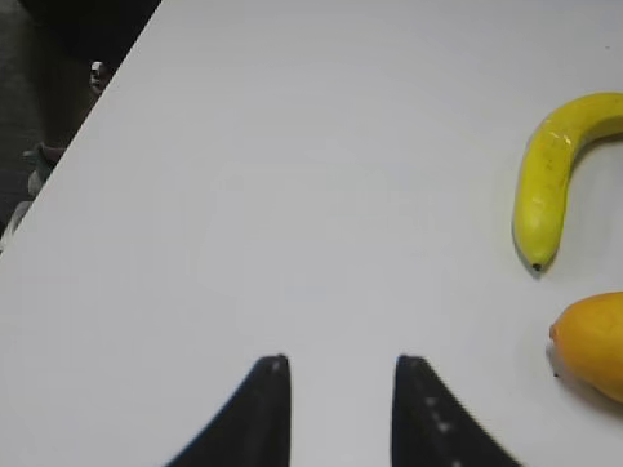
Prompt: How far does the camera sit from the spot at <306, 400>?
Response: roughly 13.4in

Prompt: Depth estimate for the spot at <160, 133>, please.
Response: roughly 19.0in

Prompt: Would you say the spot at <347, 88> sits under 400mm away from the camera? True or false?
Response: false

